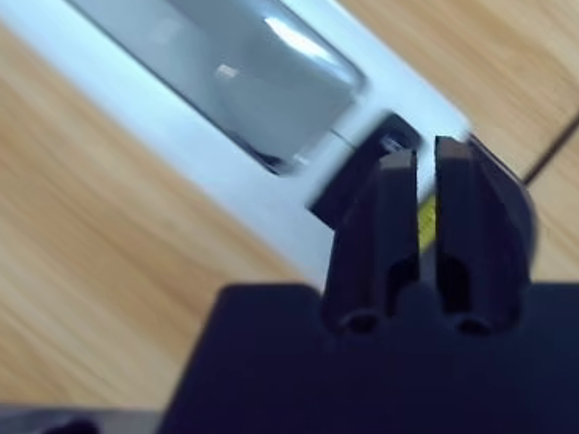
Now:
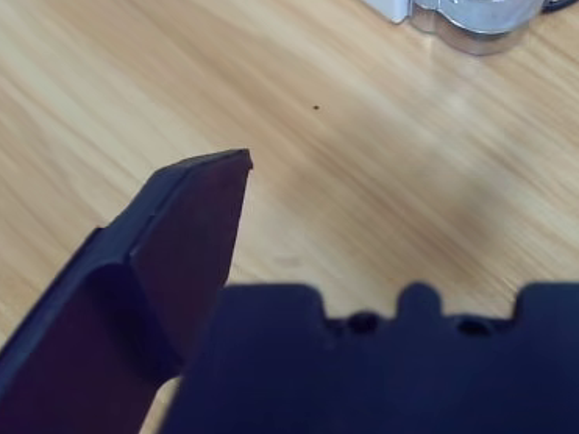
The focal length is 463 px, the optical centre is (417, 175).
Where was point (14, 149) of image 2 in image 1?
[20, 369]
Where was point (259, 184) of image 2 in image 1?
hidden
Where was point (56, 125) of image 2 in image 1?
[52, 350]
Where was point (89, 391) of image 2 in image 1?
on the gripper
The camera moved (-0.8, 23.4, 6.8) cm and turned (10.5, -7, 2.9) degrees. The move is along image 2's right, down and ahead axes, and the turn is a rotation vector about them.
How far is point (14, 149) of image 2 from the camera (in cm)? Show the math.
Match in image 1: (20, 369)
Lens distortion: too large to triangulate
Estimated depth ≈ 26.6 cm
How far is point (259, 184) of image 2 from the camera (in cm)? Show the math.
Match in image 1: hidden, so can't triangulate
Estimated depth ≈ 26.5 cm
